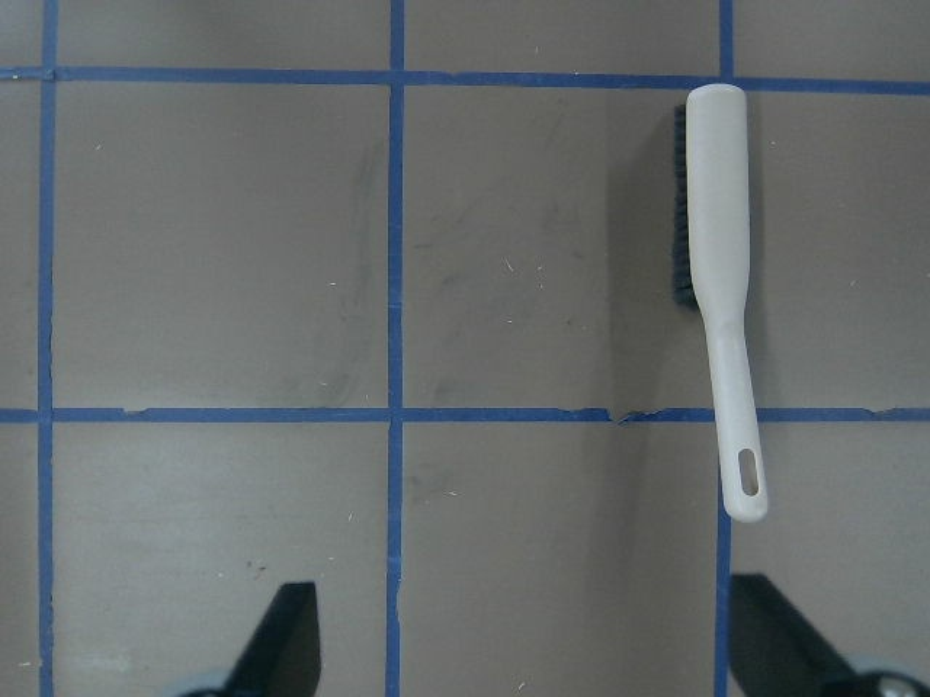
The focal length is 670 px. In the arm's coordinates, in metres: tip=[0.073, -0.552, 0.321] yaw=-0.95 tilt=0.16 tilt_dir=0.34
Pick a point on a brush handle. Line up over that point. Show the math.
Brush handle: pixel (715, 112)
Going straight down, the gripper lands at: (470, 454)
Error right in the picture: about 0.158 m
Error up in the picture: about 0.218 m
Picture right, in the arm's axes = (cos(yaw), sin(yaw)) = (cos(-0.95), sin(-0.95)) = (0.582, -0.813)
Picture up, in the arm's axes = (-sin(yaw), cos(yaw)) = (0.813, 0.582)
Move = error right * picture right + error up * picture up = 0.158 * (0.582, -0.813) + 0.218 * (0.813, 0.582) = (0.269, -0.002) m
Goal = tip + move = (0.073, -0.552) + (0.269, -0.002) = (0.342, -0.554) m
Distance to move = sqrt(0.269^2 + (-0.002)^2) = 0.269 m
Lined up to begin with (within 0.02 m)? 0.269 >= 0.02, so no
